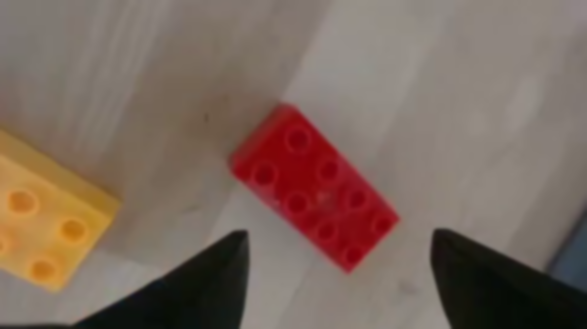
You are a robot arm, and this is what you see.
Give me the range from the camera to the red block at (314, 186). 14.1 centimeters
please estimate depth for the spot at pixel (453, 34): 16.4 centimeters
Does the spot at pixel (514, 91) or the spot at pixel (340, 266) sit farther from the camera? The spot at pixel (514, 91)
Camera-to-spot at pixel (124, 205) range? 14.4 centimeters
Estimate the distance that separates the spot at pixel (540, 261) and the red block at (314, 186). 15.0 centimeters
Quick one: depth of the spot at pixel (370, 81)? 15.9 centimeters
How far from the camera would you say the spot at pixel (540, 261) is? 20.8 centimeters
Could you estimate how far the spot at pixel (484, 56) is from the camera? 17.0 centimeters
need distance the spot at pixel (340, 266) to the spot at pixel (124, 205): 8.5 centimeters
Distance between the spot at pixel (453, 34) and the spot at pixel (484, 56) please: 1.9 centimeters
